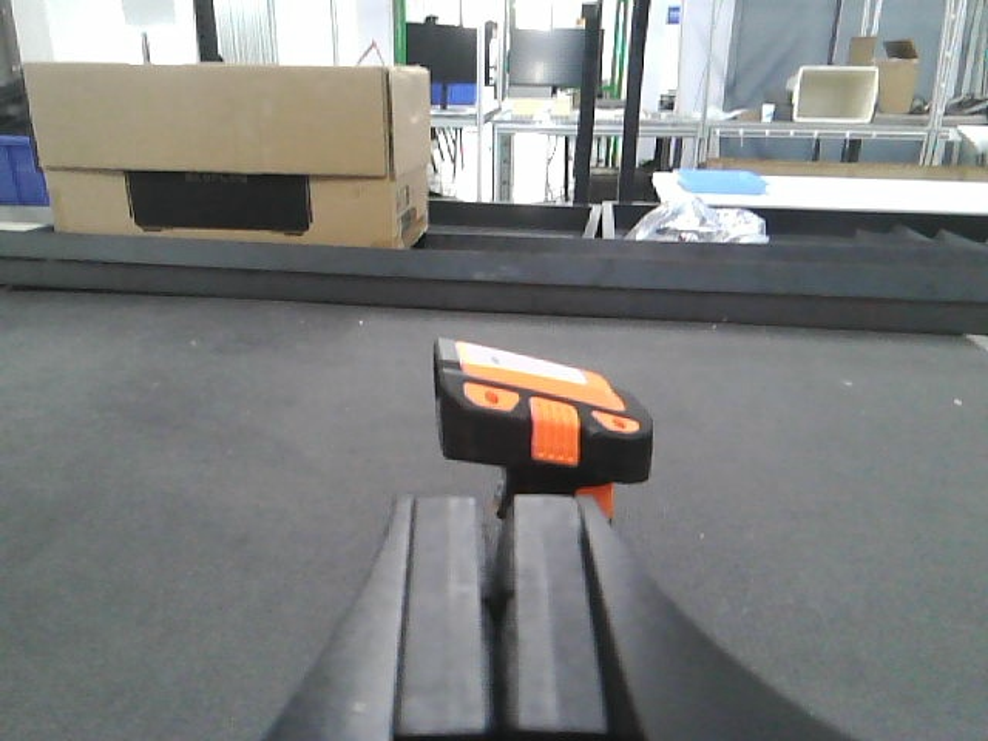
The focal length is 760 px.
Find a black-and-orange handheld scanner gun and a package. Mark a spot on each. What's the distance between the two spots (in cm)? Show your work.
Black-and-orange handheld scanner gun: pixel (564, 433), depth ≈ 31.3 cm
Package: pixel (252, 153), depth ≈ 98.4 cm
Gap in the image plane ≈ 44.3 cm
Depth gap = 98.4 - 31.3 = 67.1 cm
Distance = √(gap in the image plane² + depth gap²) = √(44.3² + 67.1²) = 80.4 cm
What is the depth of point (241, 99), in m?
0.96
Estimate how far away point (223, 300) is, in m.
1.02
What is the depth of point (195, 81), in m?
0.96
